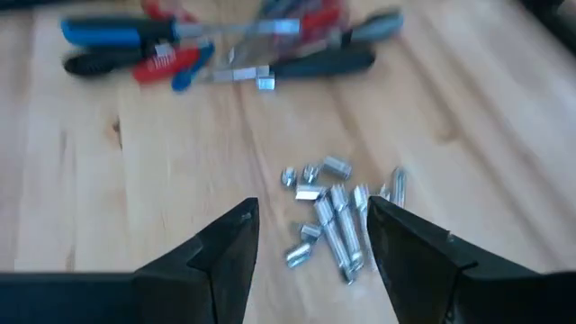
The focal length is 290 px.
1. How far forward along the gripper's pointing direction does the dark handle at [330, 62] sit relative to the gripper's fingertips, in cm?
~23.5cm
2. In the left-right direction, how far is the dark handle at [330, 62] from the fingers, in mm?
Right: 36mm
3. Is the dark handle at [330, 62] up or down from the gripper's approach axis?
Up
